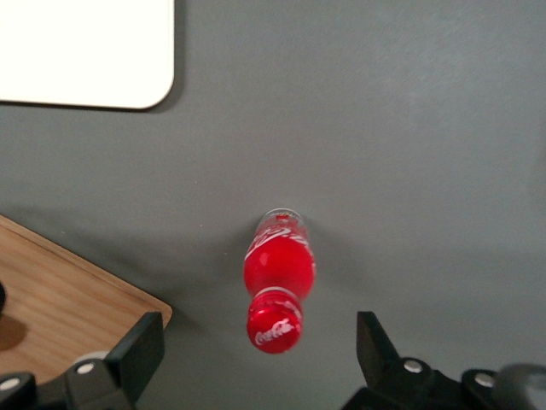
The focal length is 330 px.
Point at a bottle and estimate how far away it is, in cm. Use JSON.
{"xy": [279, 260], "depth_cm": 22.1}
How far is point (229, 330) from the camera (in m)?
0.372
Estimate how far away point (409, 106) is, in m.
0.323
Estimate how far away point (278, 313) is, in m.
0.170
